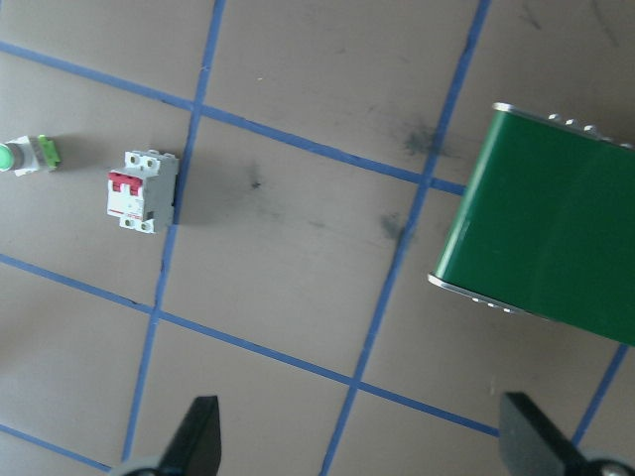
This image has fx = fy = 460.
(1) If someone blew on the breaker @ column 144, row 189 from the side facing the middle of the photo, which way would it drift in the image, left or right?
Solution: left
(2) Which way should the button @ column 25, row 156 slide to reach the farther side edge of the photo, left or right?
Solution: right
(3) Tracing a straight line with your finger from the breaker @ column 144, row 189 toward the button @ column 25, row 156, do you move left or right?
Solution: left
